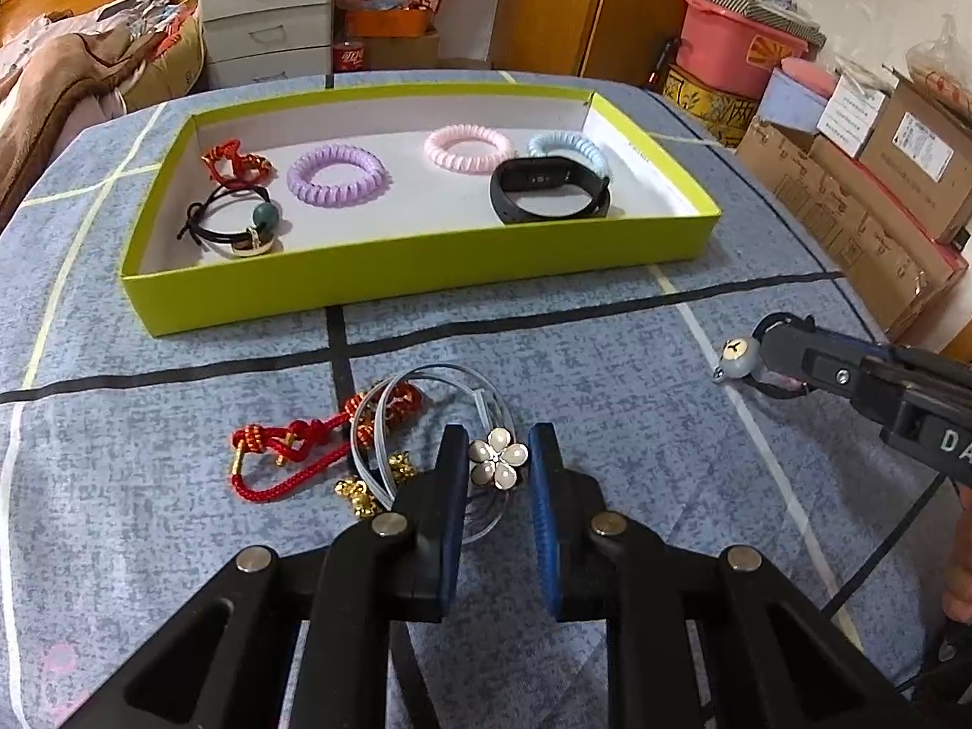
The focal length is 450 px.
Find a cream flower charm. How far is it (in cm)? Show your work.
Pixel: (496, 457)
Endpoints: (482, 486), (508, 431)
Span in the image = √((508 - 482)² + (486 - 431)²) = 61 px
Real span ≈ 1.8 cm
Depth = focal length · real span / span in the image = 450 · 1.8 / 61 = 13.3 cm
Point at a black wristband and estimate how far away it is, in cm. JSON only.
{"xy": [521, 175], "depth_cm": 22.8}
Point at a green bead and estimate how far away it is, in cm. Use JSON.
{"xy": [266, 214], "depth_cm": 18.3}
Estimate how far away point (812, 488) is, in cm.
14.8
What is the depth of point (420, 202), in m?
0.218
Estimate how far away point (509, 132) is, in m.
0.288
